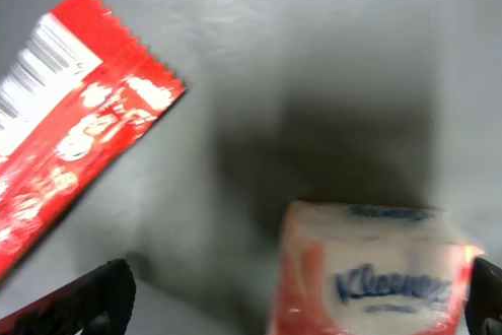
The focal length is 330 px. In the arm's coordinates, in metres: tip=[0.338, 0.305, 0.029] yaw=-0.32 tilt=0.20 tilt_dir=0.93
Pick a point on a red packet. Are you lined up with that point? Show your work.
Red packet: at (56, 129)
Going straight down, the gripper lands at: (296, 276)
Offset right in the picture ≈ -0.062 m
Offset up in the picture ≈ 0.042 m
Picture right, in the arm's axes = (cos(yaw), sin(yaw)) = (cos(-0.32), sin(-0.32)) = (0.949, -0.315)
Picture up, in the arm's axes = (-sin(yaw), cos(yaw)) = (0.315, 0.949)
Move = offset right × picture right + offset up × picture up = -0.062 × (0.949, -0.315) + 0.042 × (0.315, 0.949) = (-0.046, 0.059) m
Goal = tip + move = (0.338, 0.305) + (-0.046, 0.059) = (0.292, 0.364) m
Length of the move = √((-0.046)² + 0.059²) = 0.075 m
Lined up (within 0.02 m)? 0.075 ≥ 0.02, so no
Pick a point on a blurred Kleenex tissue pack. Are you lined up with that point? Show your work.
Blurred Kleenex tissue pack: at (380, 280)
Going straight down, the gripper lands at: (296, 276)
Offset right in the picture ≈ 0.017 m
Offset up in the picture ≈ 0.011 m
Picture right, in the arm's axes = (cos(yaw), sin(yaw)) = (cos(-0.32), sin(-0.32)) = (0.949, -0.315)
Picture up, in the arm's axes = (-sin(yaw), cos(yaw)) = (0.315, 0.949)
Move = offset right × picture right + offset up × picture up = 0.017 × (0.949, -0.315) + 0.011 × (0.315, 0.949) = (0.020, 0.005) m
Goal = tip + move = (0.338, 0.305) + (0.020, 0.005) = (0.358, 0.310) m
Length of the move = √(0.020² + 0.005²) = 0.021 m
Lined up (within 0.02 m)? 0.021 ≥ 0.02, so no
